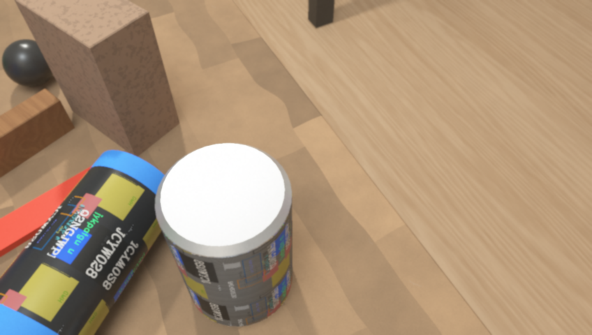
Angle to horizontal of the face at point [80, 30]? 0°.
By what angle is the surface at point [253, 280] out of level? 90°.
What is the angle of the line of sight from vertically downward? 37°.
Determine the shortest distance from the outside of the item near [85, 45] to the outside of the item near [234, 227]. 4.3 inches.
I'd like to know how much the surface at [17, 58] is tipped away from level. 38°.
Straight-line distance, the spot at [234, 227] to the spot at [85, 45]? 6.8 inches.
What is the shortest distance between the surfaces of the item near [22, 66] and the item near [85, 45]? 1.5 inches.
